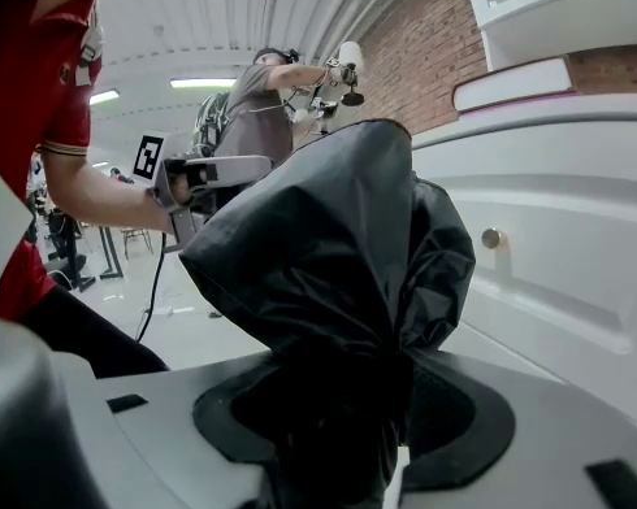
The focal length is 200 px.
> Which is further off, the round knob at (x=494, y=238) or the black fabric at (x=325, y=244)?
The round knob
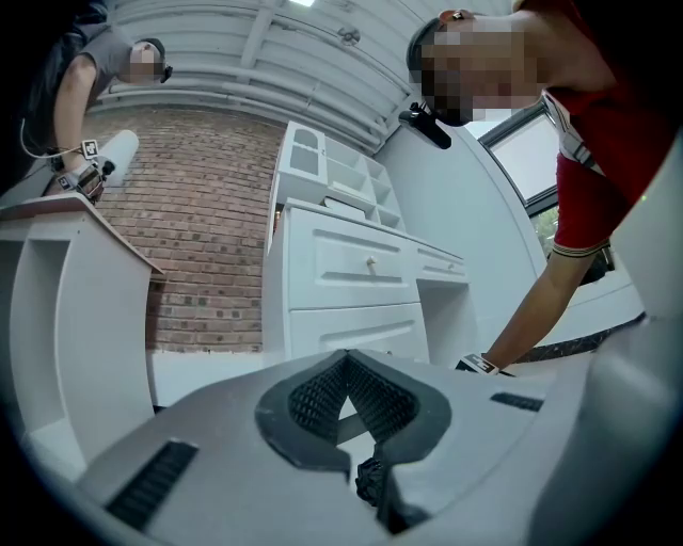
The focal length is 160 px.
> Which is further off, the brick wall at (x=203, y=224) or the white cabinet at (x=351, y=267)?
The brick wall
